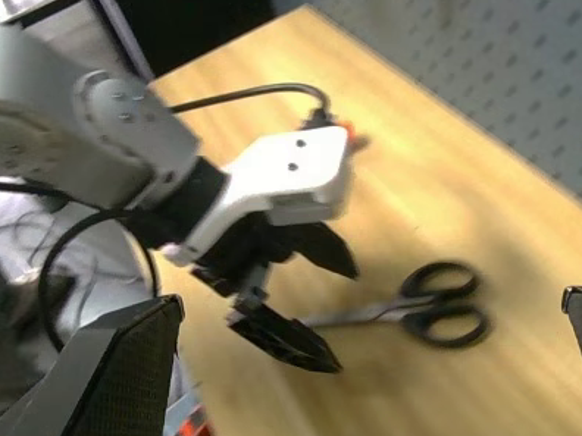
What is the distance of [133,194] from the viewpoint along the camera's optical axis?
11.36 inches

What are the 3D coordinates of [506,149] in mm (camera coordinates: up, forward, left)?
(52, 436, -163)

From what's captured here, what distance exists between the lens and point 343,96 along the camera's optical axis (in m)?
0.540

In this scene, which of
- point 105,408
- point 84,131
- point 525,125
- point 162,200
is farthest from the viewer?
point 525,125

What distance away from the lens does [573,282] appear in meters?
0.347

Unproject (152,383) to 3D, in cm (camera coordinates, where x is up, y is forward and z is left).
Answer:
(-2.6, 9.1, 2.2)

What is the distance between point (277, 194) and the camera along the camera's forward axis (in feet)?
0.913

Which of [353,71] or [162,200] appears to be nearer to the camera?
[162,200]

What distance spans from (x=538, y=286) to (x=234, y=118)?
326mm

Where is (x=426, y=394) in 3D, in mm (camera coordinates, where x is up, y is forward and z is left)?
(-103, 327, -79)

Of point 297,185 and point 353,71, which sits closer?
point 297,185

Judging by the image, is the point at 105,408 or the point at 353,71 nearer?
the point at 105,408

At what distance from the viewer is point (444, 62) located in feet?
1.509

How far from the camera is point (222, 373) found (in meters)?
0.373

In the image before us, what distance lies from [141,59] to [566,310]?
2.876 ft

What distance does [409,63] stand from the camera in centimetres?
51.4

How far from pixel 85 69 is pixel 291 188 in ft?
0.368

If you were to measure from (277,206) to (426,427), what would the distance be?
15.2 centimetres

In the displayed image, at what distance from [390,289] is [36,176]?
0.734ft

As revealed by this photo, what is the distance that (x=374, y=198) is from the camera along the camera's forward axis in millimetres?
440

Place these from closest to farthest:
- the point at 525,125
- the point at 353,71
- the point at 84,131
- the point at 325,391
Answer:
1. the point at 84,131
2. the point at 325,391
3. the point at 525,125
4. the point at 353,71

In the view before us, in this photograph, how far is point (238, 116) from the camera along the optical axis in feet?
1.845

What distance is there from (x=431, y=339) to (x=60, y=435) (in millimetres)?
305
